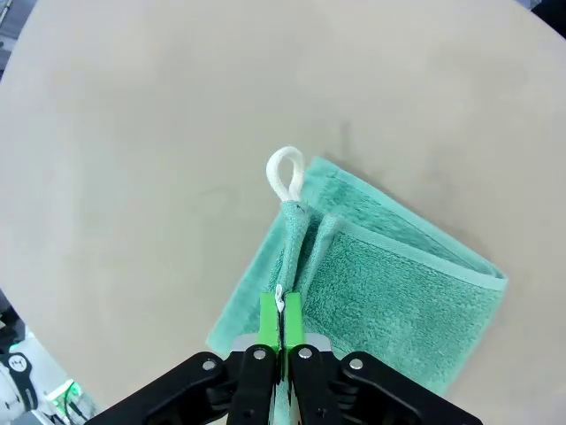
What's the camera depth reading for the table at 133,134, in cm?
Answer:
25.3 centimeters.
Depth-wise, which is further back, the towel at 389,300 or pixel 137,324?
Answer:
Pixel 137,324.
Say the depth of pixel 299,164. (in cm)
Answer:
21.5 centimeters.
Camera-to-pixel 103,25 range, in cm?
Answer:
25.7 centimeters.
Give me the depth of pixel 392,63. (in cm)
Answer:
19.6 centimeters.
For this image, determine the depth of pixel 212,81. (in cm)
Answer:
23.0 centimeters.
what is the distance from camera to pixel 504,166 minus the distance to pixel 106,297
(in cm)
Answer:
-9.8 centimeters.
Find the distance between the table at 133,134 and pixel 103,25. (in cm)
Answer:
14.5 centimeters.
